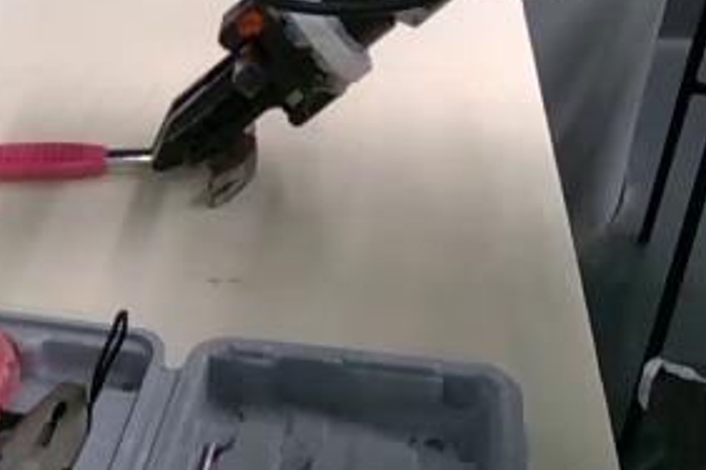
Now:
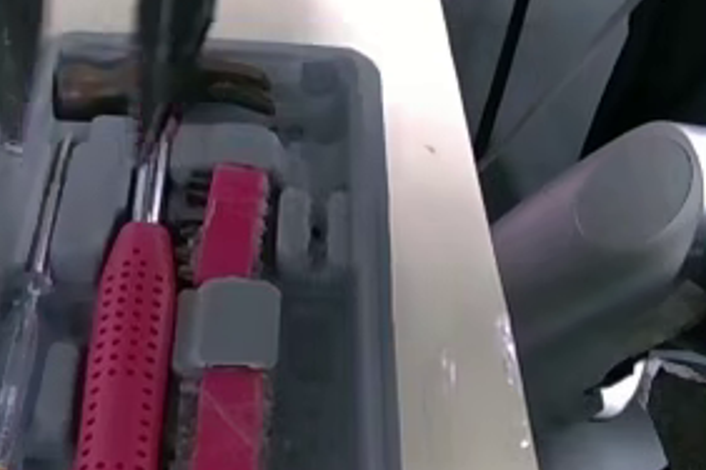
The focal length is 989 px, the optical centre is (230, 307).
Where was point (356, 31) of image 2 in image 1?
[497, 348]
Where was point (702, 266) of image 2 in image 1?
out of view
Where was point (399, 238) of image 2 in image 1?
out of view
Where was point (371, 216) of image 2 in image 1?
out of view
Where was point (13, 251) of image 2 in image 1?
out of view
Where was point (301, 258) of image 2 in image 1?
out of view
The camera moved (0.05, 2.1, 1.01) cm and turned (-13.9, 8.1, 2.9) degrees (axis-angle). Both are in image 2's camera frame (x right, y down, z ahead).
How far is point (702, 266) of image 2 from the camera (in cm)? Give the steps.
Same point in image 1: out of view, so can't triangulate
Estimated depth ≈ 39.5 cm
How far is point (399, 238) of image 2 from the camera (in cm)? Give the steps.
Same point in image 1: out of view, so can't triangulate
Estimated depth ≈ 29.9 cm
